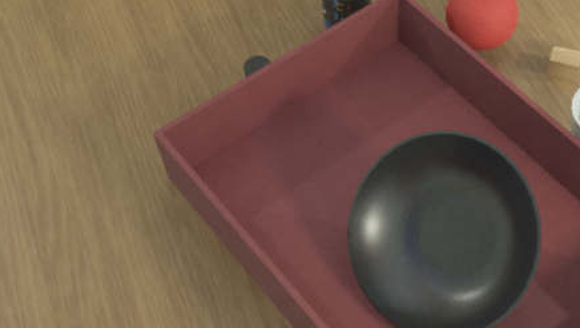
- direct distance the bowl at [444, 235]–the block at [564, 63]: 10 in.
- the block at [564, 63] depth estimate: 38 in.
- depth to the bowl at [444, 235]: 34 in.
